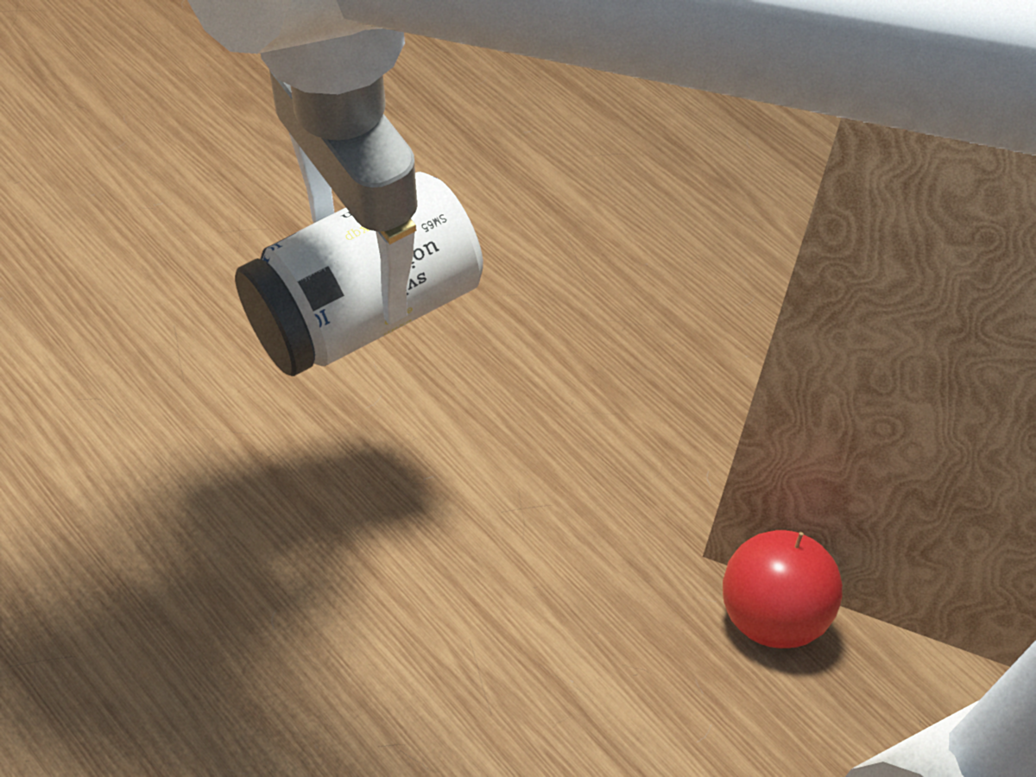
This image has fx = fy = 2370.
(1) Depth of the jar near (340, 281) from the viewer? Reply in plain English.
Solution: The image puts the jar near (340, 281) at a depth of 4 ft.
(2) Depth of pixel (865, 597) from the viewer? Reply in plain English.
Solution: The image puts pixel (865, 597) at a depth of 5 ft.
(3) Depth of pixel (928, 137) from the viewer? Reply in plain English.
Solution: The image puts pixel (928, 137) at a depth of 4 ft.
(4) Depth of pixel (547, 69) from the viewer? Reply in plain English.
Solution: The image puts pixel (547, 69) at a depth of 6 ft.
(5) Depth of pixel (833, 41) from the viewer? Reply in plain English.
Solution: The image puts pixel (833, 41) at a depth of 3 ft.
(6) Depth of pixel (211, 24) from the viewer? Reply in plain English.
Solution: The image puts pixel (211, 24) at a depth of 4 ft.
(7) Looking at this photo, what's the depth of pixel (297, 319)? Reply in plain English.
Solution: Pixel (297, 319) has a depth from the camera of 4 ft.
